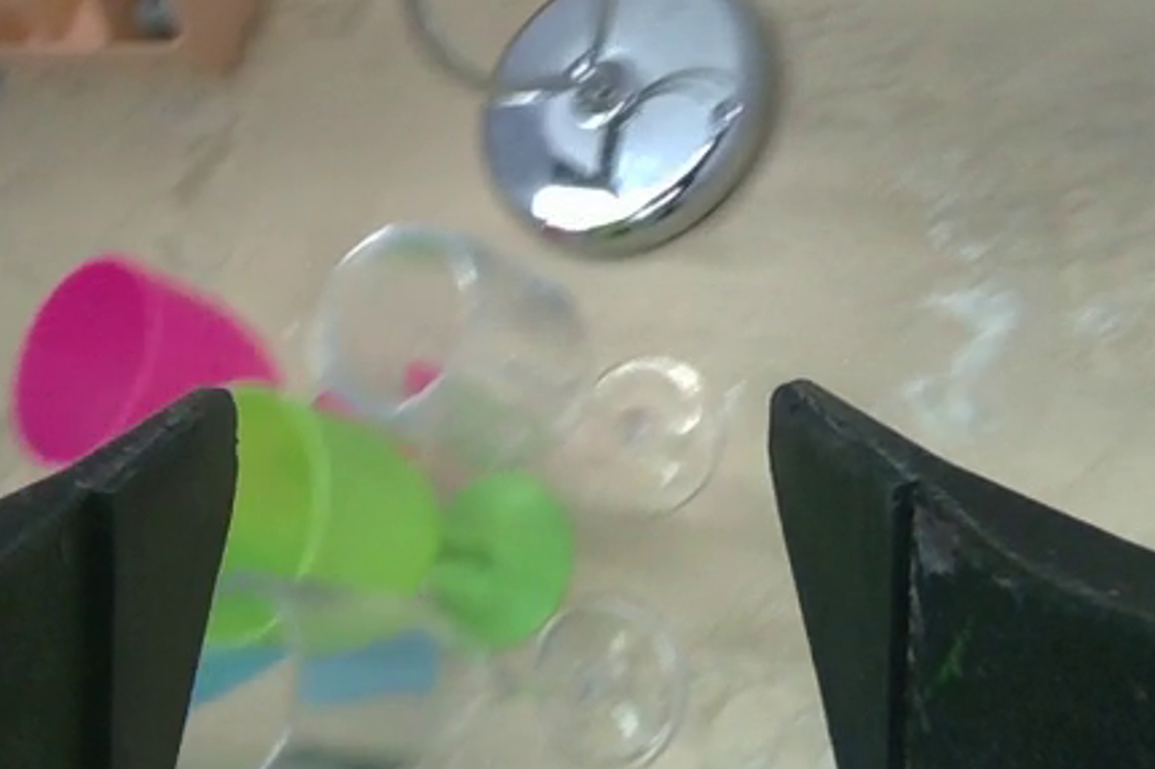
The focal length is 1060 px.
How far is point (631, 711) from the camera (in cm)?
41.7
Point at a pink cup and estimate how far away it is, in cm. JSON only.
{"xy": [76, 381], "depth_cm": 43.7}
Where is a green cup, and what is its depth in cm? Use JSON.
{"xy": [333, 507], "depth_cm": 32.2}
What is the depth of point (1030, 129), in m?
0.402
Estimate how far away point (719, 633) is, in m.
0.408
